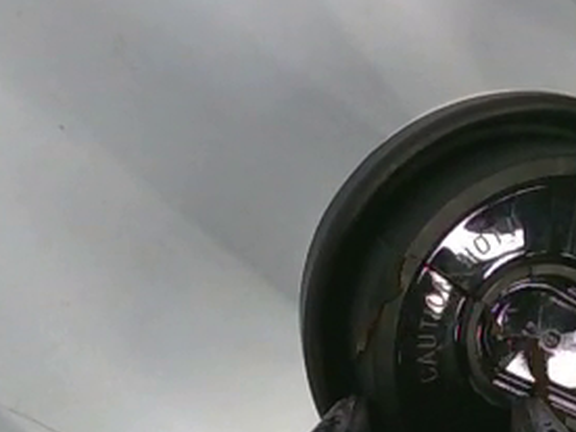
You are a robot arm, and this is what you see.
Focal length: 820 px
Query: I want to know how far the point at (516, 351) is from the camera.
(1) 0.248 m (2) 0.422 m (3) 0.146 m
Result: 3
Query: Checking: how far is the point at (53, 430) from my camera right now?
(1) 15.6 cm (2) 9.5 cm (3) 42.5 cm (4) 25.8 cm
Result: 4
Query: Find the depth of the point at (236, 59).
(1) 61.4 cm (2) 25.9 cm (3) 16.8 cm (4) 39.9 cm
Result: 2
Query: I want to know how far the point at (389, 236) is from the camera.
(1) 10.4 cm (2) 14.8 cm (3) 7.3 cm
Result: 2
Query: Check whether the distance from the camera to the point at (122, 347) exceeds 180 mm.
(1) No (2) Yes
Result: 2
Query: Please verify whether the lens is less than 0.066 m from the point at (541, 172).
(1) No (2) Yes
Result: 1
